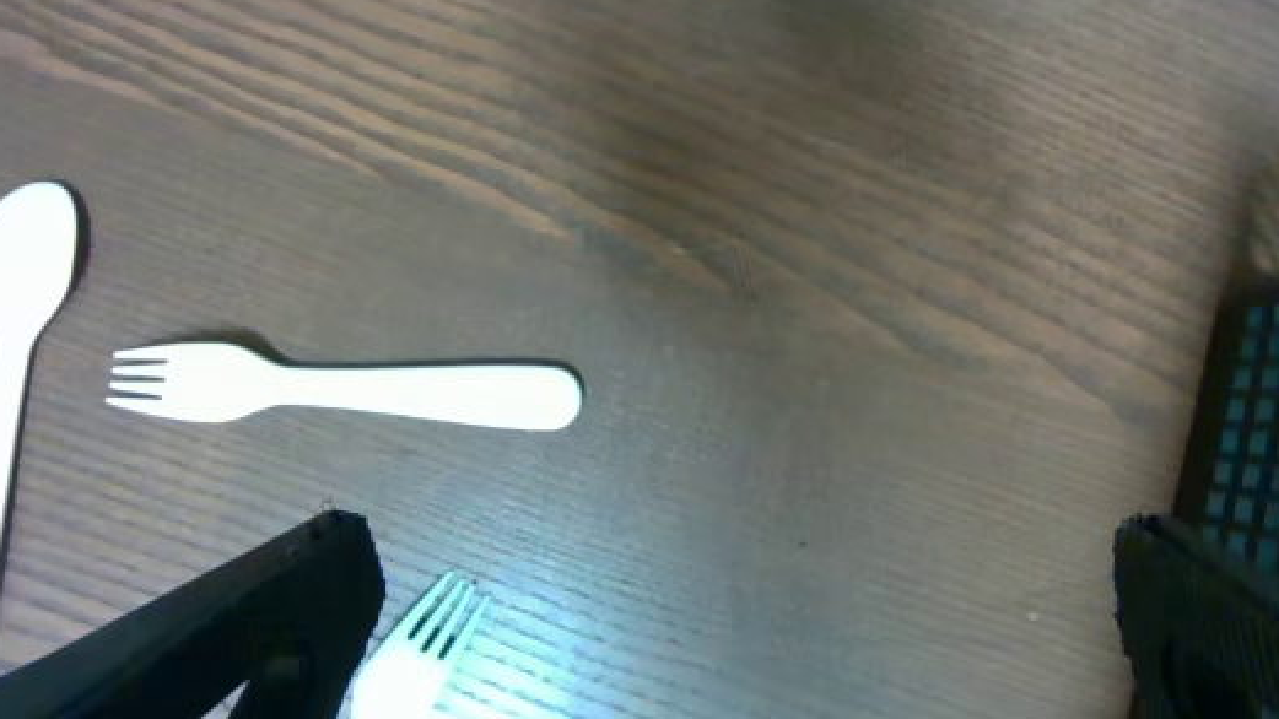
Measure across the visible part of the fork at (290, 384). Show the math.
Actual span ≈ 16.2 cm
Edges: (109, 380), (583, 391)
Span in pixels = √((583 − 109)² + (391 − 380)²) = 474 px
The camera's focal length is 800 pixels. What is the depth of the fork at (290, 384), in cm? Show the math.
Distance from the camera = focal length × actual span ÷ span in pixels = 800 × 16.2 ÷ 474 = 27.3 cm
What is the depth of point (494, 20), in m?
0.31
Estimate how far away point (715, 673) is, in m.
0.28
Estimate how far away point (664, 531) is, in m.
0.29
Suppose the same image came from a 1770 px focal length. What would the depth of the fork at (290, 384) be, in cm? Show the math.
Distance from the camera = focal length × actual span ÷ span in pixels = 1770 × 16.2 ÷ 474 = 60.5 cm
